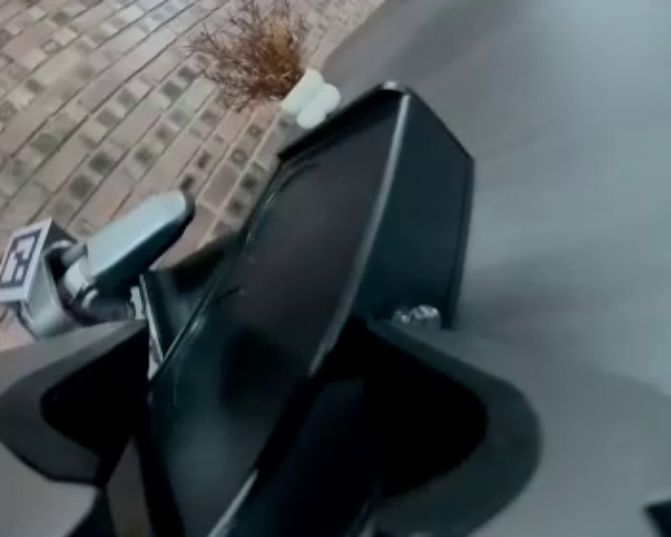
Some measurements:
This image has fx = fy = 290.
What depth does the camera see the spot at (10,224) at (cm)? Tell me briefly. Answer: The camera is 31.1 cm from the spot at (10,224).
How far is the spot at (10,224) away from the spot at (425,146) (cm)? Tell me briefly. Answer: Around 64.7 cm, point to point.
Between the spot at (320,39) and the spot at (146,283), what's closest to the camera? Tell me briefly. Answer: The spot at (146,283) is nearer the lens.
